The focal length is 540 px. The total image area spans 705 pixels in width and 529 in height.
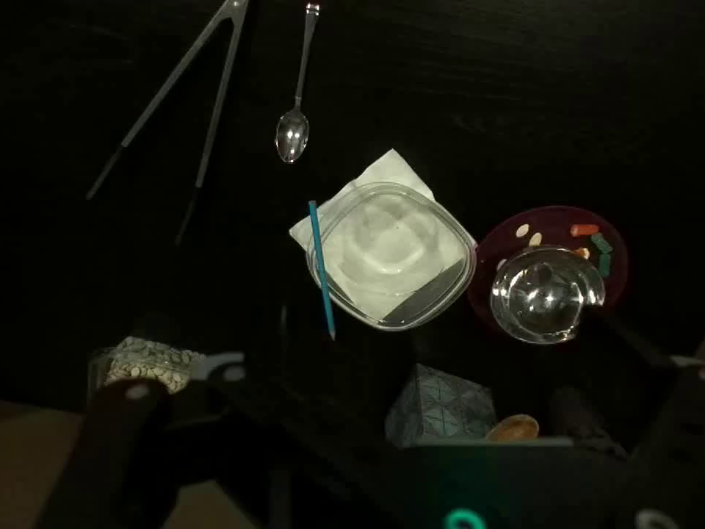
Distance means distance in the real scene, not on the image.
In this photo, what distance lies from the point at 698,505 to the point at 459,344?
668 millimetres

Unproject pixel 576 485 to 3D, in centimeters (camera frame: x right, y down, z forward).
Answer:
(3.6, 3.5, 8.8)

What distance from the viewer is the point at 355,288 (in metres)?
0.669

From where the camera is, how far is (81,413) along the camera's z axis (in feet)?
2.746

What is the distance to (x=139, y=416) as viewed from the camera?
0.099 meters

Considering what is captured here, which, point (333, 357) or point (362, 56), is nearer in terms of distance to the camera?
point (362, 56)

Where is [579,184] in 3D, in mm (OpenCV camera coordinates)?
(253, -89, 616)

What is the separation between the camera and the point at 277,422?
0.301 ft

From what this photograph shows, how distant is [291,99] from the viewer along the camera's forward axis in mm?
585

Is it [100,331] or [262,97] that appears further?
[100,331]

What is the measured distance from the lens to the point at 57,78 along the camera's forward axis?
0.586 metres

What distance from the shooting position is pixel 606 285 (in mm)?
660

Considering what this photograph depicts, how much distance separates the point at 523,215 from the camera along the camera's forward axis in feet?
2.067

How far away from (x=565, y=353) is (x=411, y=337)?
20.3 cm

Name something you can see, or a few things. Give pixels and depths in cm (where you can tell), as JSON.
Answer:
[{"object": "blue pencil", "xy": [322, 272], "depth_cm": 57.5}, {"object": "clear squarish bowl", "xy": [391, 254]}, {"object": "plate", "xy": [555, 218], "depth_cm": 63.0}, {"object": "black desk", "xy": [513, 95], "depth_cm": 57.4}, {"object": "silvery spoon", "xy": [292, 137], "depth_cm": 59.7}, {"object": "white napkin", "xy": [394, 167], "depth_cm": 61.2}]

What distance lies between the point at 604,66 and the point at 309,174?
0.325 metres

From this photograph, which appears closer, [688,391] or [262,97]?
[688,391]
